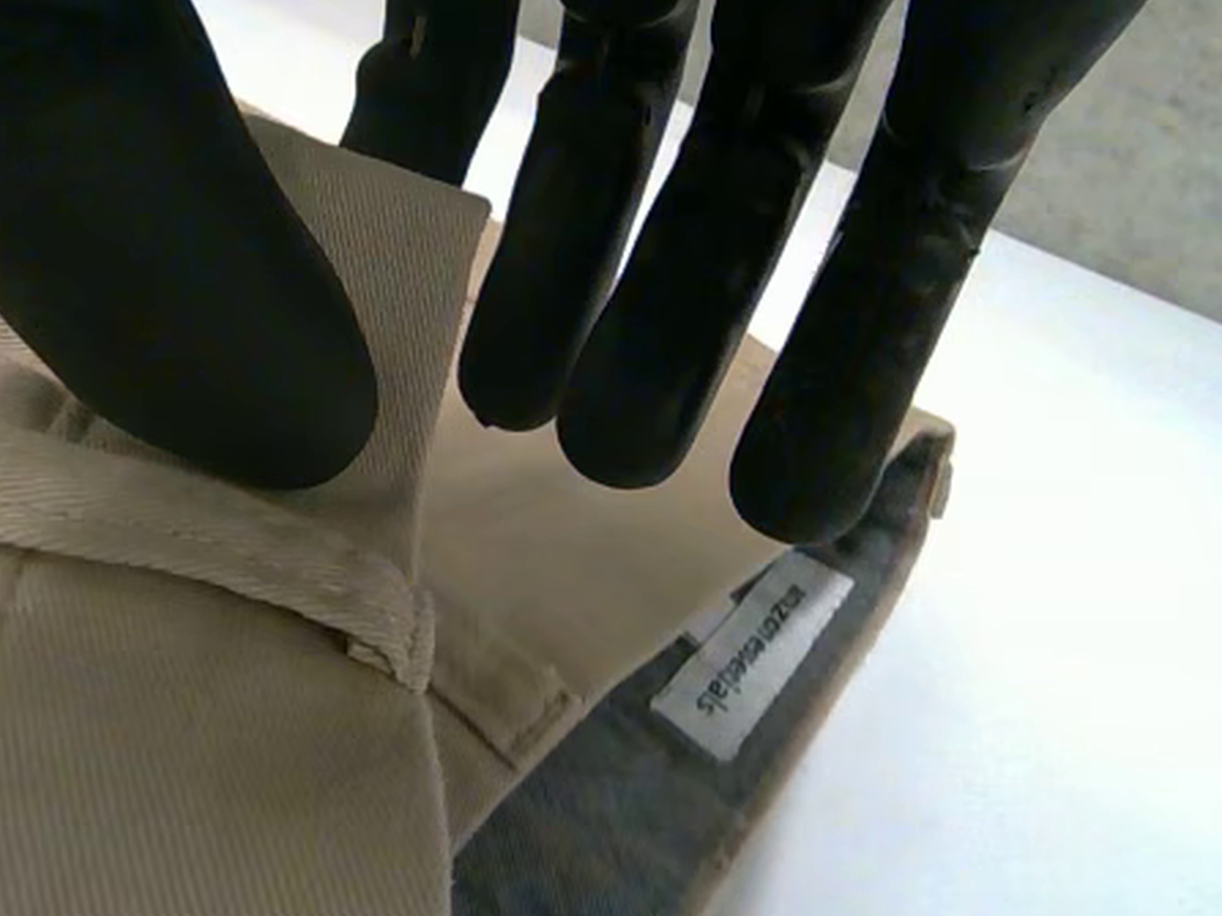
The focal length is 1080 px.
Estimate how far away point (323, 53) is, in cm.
50.8
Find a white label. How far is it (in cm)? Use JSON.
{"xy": [750, 657], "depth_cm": 21.8}
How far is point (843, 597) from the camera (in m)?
0.241
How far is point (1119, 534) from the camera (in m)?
0.312
